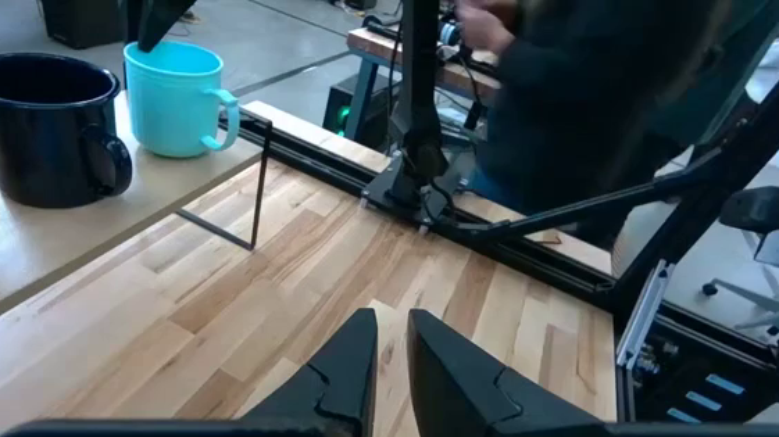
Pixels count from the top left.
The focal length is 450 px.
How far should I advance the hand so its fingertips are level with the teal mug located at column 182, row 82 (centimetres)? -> 33.5
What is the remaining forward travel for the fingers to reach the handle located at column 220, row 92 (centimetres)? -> 35.1
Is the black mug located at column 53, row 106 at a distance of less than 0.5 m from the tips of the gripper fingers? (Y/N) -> Y
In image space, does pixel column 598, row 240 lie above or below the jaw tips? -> above
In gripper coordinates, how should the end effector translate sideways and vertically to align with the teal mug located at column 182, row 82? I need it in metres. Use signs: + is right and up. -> -0.169, 0.063
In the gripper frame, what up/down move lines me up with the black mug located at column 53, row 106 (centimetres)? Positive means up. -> 4.6
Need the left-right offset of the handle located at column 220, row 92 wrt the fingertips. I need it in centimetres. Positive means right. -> -14.0
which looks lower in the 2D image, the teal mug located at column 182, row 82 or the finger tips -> the finger tips
